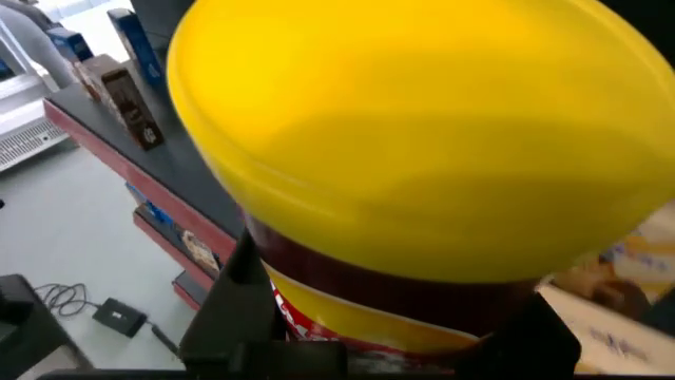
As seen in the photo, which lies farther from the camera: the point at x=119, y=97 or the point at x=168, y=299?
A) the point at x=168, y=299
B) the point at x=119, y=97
A
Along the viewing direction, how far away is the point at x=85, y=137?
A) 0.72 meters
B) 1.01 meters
A
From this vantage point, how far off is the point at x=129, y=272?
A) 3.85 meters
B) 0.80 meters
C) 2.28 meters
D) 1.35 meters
D
